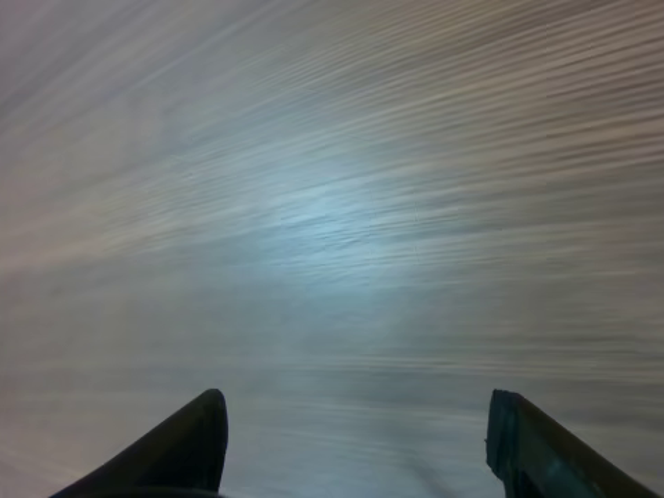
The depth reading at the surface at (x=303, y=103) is 0.21 m.
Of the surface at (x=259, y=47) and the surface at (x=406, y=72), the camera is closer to the surface at (x=406, y=72).
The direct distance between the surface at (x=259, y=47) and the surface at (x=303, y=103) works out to 0.04 m.
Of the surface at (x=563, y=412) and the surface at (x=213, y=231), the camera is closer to the surface at (x=563, y=412).
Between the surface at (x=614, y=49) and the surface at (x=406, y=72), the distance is 0.08 m.
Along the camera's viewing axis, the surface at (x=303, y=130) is 0.21 m out.
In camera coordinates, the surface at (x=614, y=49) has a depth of 0.14 m.
